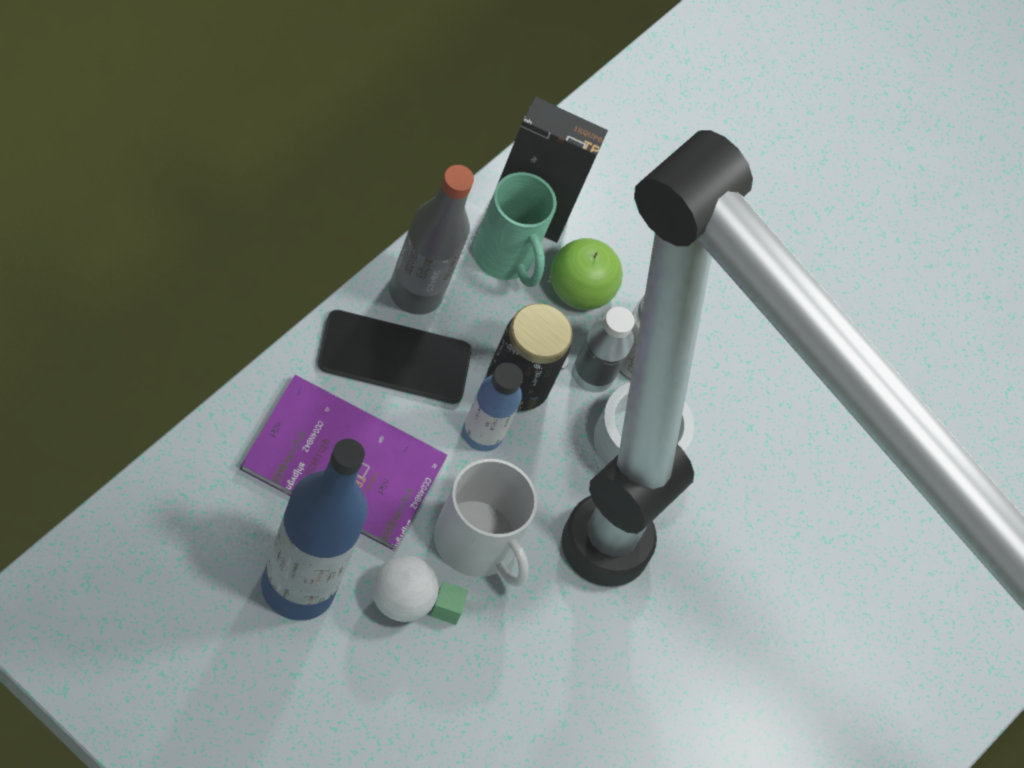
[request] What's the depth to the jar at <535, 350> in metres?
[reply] 3.31
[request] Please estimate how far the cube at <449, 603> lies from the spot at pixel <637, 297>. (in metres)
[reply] 0.45
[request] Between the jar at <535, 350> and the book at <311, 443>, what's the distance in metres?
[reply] 0.25
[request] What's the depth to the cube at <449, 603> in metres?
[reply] 3.25
